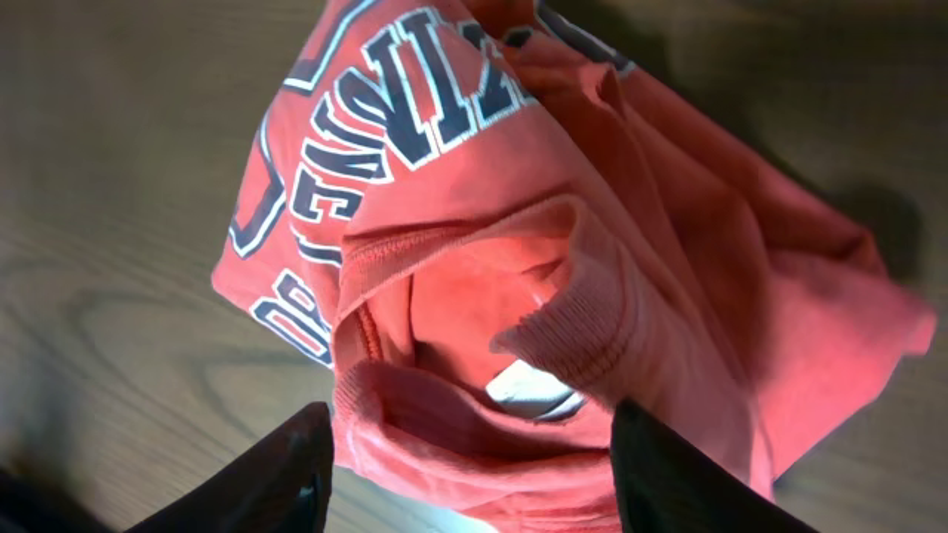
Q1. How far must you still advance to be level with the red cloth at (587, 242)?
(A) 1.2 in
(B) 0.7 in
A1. (A)

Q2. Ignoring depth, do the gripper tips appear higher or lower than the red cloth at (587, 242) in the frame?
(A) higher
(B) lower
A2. (B)

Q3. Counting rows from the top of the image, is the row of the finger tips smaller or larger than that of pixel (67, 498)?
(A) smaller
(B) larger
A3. (A)

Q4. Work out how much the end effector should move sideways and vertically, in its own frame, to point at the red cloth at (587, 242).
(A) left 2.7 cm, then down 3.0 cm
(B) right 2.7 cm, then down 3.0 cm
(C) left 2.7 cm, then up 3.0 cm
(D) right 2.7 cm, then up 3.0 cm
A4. (D)

